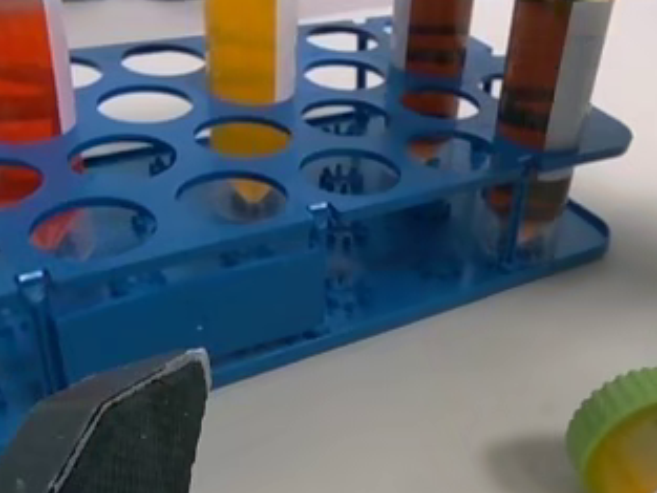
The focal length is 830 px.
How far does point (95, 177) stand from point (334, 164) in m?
0.066

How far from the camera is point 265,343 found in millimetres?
230

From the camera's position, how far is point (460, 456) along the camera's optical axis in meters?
0.199

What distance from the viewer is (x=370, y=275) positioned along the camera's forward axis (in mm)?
257

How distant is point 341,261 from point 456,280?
0.036m

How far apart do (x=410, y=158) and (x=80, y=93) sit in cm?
10.4

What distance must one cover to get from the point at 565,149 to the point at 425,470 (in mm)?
113

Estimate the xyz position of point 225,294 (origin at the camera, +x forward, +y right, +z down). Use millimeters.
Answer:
(217, -26, 13)

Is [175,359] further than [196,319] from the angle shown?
No

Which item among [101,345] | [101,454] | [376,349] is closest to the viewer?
[101,454]

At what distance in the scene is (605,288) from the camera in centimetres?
26.5

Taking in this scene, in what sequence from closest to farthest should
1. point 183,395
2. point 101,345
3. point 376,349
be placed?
1. point 183,395
2. point 101,345
3. point 376,349

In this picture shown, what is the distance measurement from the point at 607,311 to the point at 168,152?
0.139 meters

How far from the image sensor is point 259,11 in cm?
25.6

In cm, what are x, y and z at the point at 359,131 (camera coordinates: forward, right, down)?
(27.0, 1.0, -3.7)

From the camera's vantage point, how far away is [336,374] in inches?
8.95

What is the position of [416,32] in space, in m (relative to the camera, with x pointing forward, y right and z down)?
(0.290, 0.031, -0.073)

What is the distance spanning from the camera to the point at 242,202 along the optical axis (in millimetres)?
223

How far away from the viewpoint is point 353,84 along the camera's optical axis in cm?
31.2

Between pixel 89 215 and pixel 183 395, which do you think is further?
pixel 89 215

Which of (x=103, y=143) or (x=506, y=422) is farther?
(x=103, y=143)

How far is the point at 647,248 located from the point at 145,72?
18.7 centimetres

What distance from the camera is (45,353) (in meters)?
0.198
